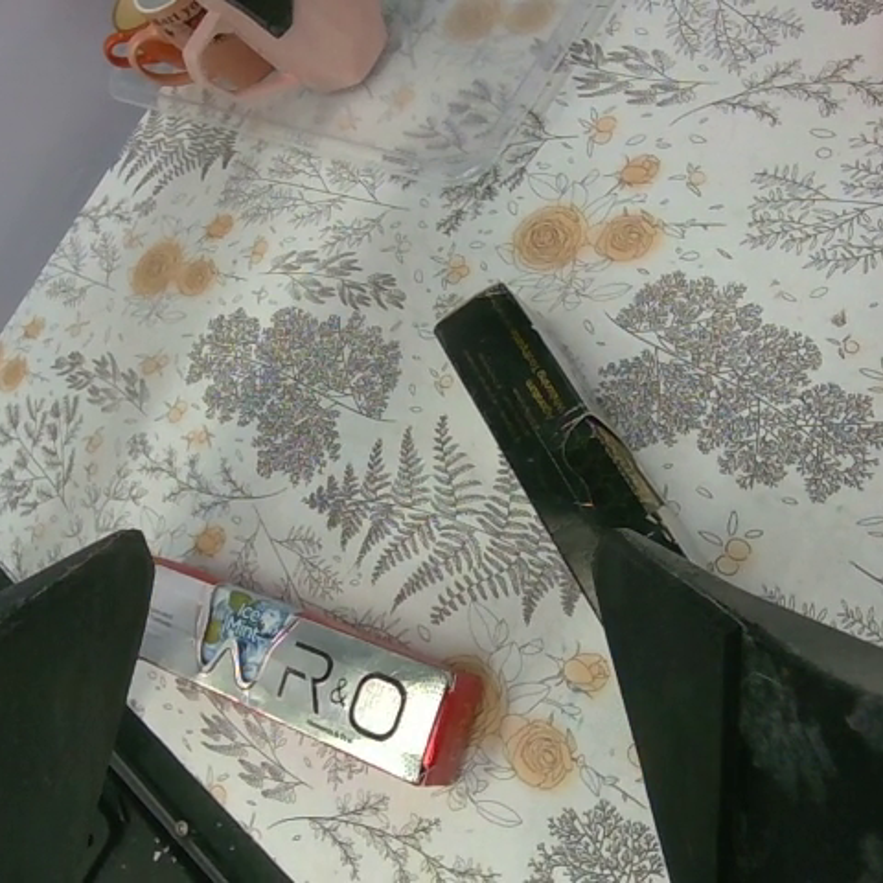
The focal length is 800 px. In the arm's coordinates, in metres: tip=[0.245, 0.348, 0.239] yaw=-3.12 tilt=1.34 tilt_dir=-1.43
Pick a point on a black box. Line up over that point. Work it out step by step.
Black box: pixel (593, 495)
Where the gripper would land: (628, 697)
Error right in the picture ≈ 0.007 m (measured in the arm's xy plane; from this camera angle, the point appears left of the landing spot)
Error up in the picture ≈ 0.070 m
Picture right, in the arm's axes = (cos(yaw), sin(yaw)) = (cos(-3.12), sin(-3.12)) = (-1.000, -0.022)
Picture up, in the arm's axes = (-sin(yaw), cos(yaw)) = (0.022, -1.000)
Move = error right × picture right + error up × picture up = 0.007 × (-1.000, -0.022) + 0.070 × (0.022, -1.000) = (-0.005, -0.070) m
Target = tip + move = (0.245, 0.348) + (-0.005, -0.070) = (0.240, 0.278) m
Distance to move = √((-0.005)² + (-0.070)²) = 0.070 m
Lined up to begin with (within 0.02 m)? 0.070 ≥ 0.02, so no
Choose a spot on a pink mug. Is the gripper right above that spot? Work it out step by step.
Pink mug: pixel (326, 50)
Where the gripper would land: (628, 697)
Error right in the picture ≈ -0.114 m
Error up in the picture ≈ 0.378 m
Picture right, in the arm's axes = (cos(yaw), sin(yaw)) = (cos(-3.12), sin(-3.12)) = (-1.000, -0.022)
Picture up, in the arm's axes = (-sin(yaw), cos(yaw)) = (0.022, -1.000)
Move = error right × picture right + error up × picture up = -0.114 × (-1.000, -0.022) + 0.378 × (0.022, -1.000) = (0.122, -0.375) m
Target = tip + move = (0.245, 0.348) + (0.122, -0.375) = (0.367, -0.027) m
Distance to move = √(0.122² + (-0.375)²) = 0.394 m
Lined up (within 0.02 m)? 0.394 ≥ 0.02, so no
